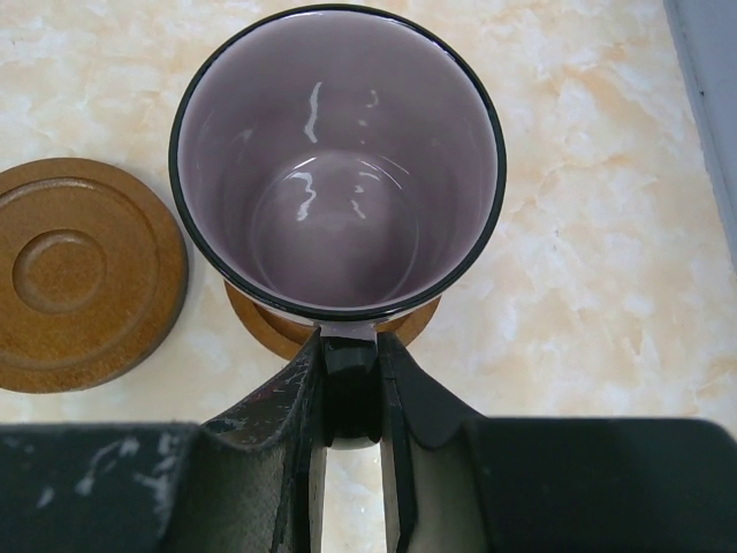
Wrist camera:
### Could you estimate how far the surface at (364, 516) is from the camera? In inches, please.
The camera is 8.2 in from the surface at (364, 516).

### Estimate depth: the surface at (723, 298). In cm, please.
Its depth is about 25.5 cm.

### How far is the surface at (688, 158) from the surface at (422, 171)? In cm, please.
Looks like 21.6 cm.

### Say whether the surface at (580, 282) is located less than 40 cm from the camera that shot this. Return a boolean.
True

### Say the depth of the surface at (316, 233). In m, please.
About 0.166 m from the camera.

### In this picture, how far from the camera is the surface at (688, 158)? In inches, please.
Looks like 10.6 in.

